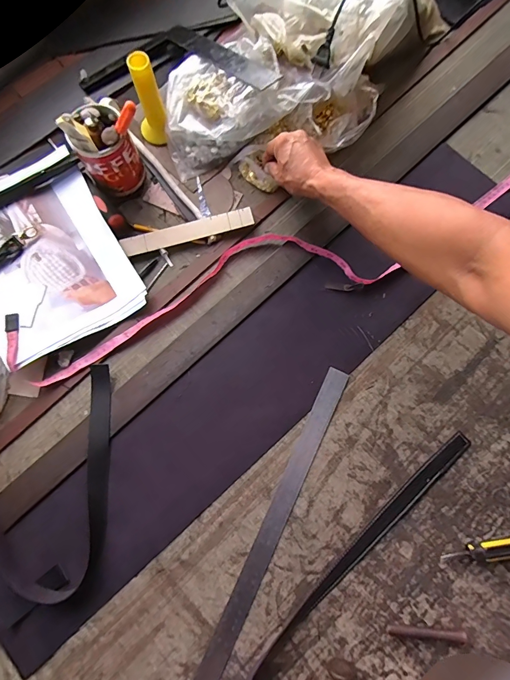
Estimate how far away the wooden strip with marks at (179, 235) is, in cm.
55.0
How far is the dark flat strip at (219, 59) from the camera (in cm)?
56.1
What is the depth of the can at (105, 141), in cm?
53.1
